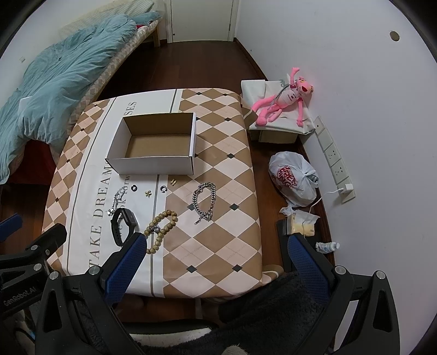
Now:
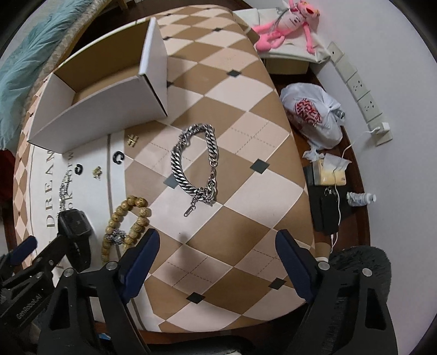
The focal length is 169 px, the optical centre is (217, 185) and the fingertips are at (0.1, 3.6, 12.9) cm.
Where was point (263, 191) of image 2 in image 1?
[234, 218]
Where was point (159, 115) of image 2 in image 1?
[189, 173]
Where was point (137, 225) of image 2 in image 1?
[169, 224]
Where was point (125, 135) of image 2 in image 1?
[168, 178]
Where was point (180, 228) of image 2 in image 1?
[191, 229]
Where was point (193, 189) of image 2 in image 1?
[201, 212]
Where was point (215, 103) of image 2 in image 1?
[218, 172]
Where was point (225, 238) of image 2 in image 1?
[212, 238]
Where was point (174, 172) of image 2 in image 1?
[193, 203]
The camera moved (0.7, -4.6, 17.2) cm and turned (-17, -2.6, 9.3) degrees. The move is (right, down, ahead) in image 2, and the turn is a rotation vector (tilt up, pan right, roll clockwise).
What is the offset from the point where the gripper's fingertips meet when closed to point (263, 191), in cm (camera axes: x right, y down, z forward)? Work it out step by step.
In image 1: (234, 218)
Lens distortion: small
Without the rotation = (234, 218) rotated by (17, 2.6, -9.3) degrees = (243, 164)
Disparity in y = 164 − 191 = -27 px
Pixels from centre = 164 − 185 = -21 px
Depth = (focal length × move down − pixels from centre × move ahead) / disparity = (169 × (-4.6) − (-21) × 17.2) / (-27) = (-777.4 − (-361.2)) / (-27) = -416.2 / (-27) = 15.4 cm
Right of the camera = (x − centre x) × depth / focal length = (263 − 217) × 15.4 / 169 = 4.2 cm
Down from the camera = (y − centre y) × depth / focal length = (191 − 185) × 15.4 / 169 = 0.5 cm
From the fingertips = (right, down, depth) − fingertips = (4.2, 0.5, 15.4) − (0.1, 3.6, 12.9) = (4.1, -3.1, 2.5) cm
Would closing now pinch that exact spot? no
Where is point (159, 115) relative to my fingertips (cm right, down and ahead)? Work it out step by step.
In image 1: (189, 173)
Lens distortion: too large to triangulate
Depth ≈ 15.8 cm
Right of the camera ≈ -6.0 cm
Down from the camera ≈ -7.4 cm
From the fingertips = (right, down, depth) − fingertips = (-6.0, -7.4, 15.8) − (0.1, 3.6, 12.9) = (-6.1, -11.0, 2.9) cm
Would closing now pinch that exact spot? no
